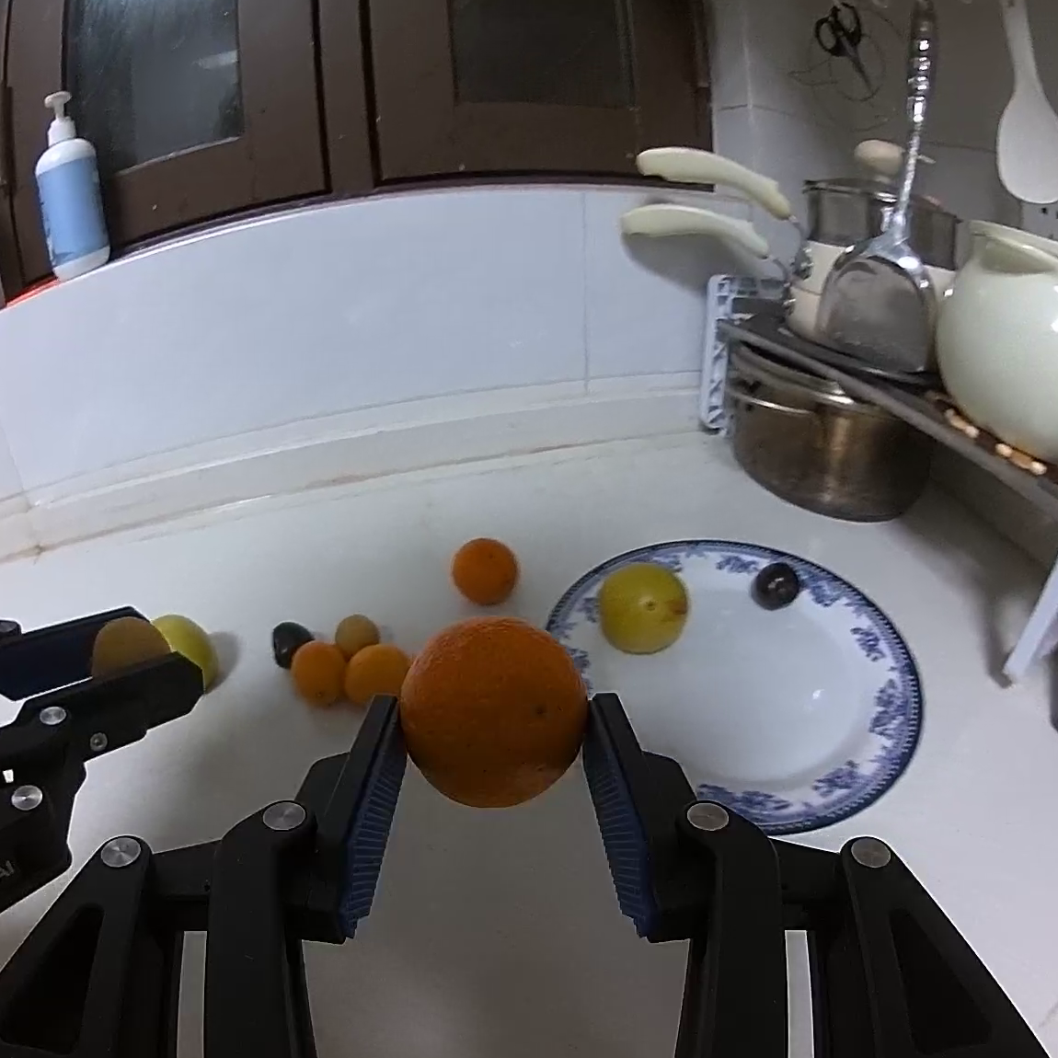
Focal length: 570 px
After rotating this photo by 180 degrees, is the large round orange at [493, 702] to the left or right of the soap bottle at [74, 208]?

left

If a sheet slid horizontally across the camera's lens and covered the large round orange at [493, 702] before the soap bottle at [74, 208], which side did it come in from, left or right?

right

